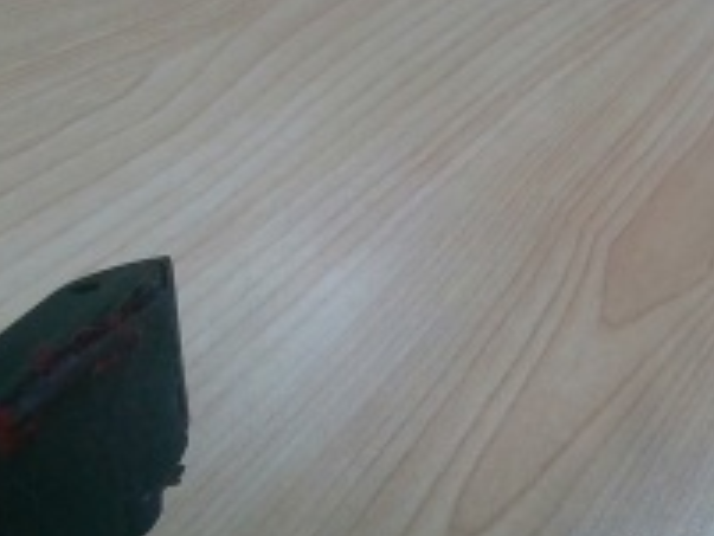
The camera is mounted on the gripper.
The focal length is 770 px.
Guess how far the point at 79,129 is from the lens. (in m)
0.189

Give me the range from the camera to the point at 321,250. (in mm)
170

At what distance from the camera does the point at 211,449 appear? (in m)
0.140

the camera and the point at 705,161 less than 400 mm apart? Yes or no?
yes

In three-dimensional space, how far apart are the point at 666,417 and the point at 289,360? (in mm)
76

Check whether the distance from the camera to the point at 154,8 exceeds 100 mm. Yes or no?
yes

